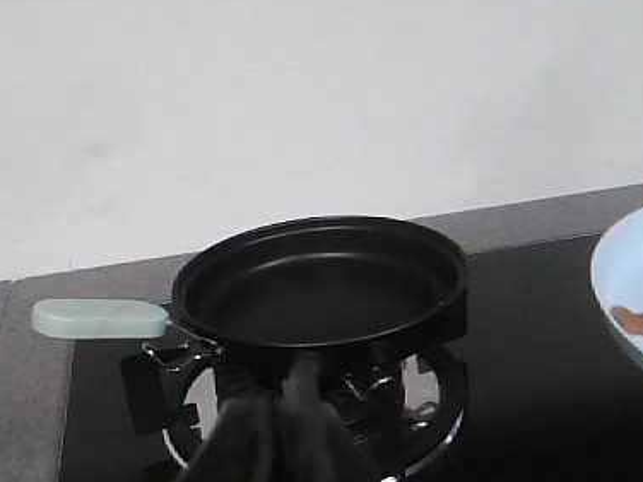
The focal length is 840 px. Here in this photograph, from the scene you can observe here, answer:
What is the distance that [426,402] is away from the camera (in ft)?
1.578

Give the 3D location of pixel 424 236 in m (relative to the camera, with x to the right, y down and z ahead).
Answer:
(0.062, -0.002, 0.509)

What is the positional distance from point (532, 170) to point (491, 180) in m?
0.039

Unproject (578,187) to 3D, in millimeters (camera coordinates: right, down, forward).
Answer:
(239, -50, 797)

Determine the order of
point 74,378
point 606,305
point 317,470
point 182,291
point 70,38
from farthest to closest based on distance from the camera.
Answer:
point 70,38, point 74,378, point 182,291, point 606,305, point 317,470

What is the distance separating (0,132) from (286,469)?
24.34 inches

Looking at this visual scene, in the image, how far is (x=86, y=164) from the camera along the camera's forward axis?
68.6cm

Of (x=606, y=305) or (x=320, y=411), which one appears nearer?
(x=320, y=411)

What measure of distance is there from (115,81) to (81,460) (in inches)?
12.55

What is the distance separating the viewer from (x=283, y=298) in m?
0.514

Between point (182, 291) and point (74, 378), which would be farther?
point (74, 378)

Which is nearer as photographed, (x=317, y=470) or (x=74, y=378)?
(x=317, y=470)

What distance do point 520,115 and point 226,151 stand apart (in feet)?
0.859

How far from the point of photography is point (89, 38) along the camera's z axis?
2.119ft

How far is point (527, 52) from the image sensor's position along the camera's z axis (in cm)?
73.1

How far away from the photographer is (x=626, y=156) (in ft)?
2.604

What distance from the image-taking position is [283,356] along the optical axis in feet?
1.309

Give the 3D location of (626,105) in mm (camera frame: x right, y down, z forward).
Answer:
(273, -121, 772)

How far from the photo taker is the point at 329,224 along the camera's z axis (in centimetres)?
54.2

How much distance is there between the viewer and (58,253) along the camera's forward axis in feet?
2.332

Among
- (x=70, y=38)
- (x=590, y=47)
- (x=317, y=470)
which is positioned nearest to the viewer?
(x=317, y=470)

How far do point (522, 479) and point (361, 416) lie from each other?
0.285ft

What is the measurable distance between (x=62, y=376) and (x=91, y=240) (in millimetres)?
181
